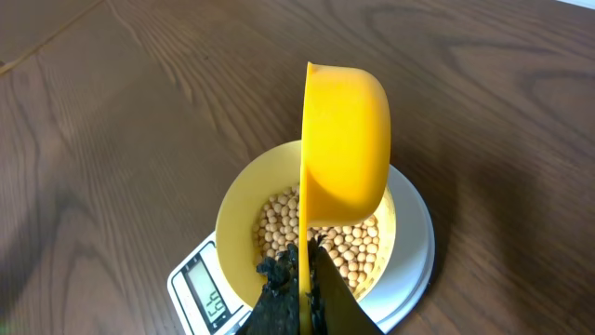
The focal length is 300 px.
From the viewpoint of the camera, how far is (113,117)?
1.494 ft

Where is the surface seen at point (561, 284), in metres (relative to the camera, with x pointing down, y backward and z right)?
(0.080, -0.202, 0.180)

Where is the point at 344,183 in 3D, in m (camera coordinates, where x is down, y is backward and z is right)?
(0.006, -0.100, 0.017)

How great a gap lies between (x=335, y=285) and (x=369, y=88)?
0.228ft

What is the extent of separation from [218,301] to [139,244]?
0.132 metres

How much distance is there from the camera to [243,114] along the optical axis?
1.223 ft

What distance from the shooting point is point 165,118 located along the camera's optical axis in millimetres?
416

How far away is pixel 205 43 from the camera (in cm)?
47.6

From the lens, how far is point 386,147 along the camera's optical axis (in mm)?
105

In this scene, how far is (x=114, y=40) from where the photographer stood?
22.86 inches

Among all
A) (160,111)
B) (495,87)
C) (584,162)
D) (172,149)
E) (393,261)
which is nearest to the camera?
(393,261)

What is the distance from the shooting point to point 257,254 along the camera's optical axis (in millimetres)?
228

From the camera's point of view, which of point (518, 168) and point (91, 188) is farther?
point (91, 188)

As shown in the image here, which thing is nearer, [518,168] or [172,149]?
[518,168]

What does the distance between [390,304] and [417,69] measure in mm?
244

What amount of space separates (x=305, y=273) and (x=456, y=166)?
23.5 centimetres

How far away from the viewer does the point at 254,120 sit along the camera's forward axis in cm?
36.2
